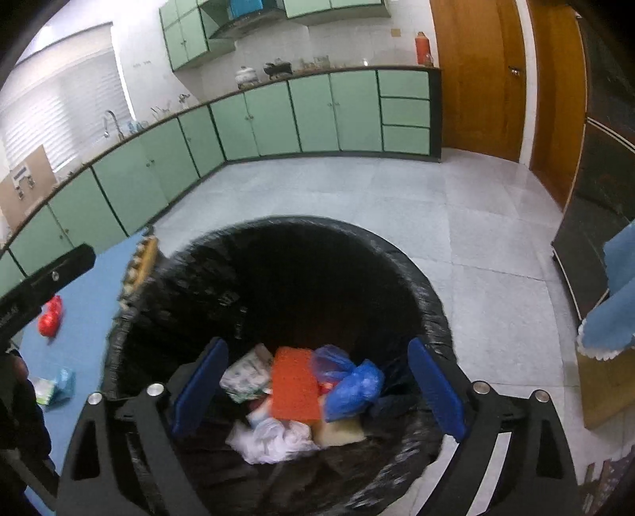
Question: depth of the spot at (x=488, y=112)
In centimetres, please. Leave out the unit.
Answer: 148.0

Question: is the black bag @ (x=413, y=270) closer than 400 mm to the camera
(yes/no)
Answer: yes

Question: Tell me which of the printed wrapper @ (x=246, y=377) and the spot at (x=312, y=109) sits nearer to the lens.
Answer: printed wrapper @ (x=246, y=377)

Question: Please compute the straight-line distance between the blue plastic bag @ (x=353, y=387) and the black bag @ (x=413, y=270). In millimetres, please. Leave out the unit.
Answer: 145

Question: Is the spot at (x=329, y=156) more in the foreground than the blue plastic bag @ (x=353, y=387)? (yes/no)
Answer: no

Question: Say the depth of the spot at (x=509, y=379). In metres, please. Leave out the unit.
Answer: 0.526

